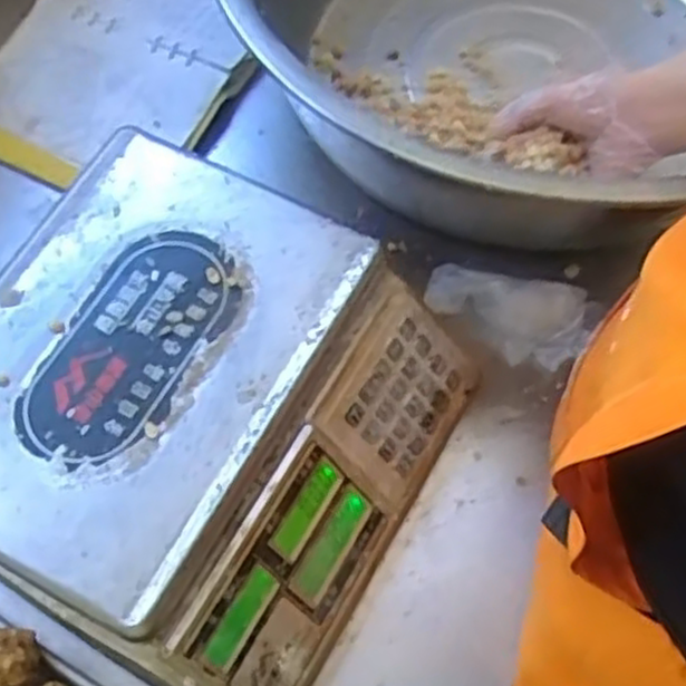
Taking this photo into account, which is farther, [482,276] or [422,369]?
[482,276]

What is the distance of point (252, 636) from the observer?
52.6 cm

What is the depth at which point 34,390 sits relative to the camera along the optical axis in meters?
0.543

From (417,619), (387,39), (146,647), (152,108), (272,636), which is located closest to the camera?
(146,647)

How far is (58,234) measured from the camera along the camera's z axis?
0.600 m

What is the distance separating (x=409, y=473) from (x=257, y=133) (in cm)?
37.3

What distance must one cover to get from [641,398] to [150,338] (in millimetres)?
344

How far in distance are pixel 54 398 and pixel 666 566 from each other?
37.2 centimetres

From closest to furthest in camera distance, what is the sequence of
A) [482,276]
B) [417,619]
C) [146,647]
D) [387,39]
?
[146,647] < [417,619] < [482,276] < [387,39]

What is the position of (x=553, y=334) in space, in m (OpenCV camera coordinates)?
(0.167, -0.003, 0.707)

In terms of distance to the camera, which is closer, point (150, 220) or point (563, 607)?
point (563, 607)

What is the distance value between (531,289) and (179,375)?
1.020 feet

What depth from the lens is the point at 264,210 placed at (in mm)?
625

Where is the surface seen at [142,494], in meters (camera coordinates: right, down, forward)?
(-0.125, 0.096, 0.516)

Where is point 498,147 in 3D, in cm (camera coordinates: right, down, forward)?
(12.1, -15.1, 71.8)

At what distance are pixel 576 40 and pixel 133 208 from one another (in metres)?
0.482

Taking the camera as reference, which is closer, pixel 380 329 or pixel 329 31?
pixel 380 329

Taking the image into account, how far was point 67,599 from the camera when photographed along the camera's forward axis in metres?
0.491

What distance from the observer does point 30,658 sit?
20.60 inches

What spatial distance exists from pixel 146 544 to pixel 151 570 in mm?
16

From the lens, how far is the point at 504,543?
2.072ft

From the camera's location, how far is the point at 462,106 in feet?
2.714

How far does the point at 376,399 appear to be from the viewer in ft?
1.990
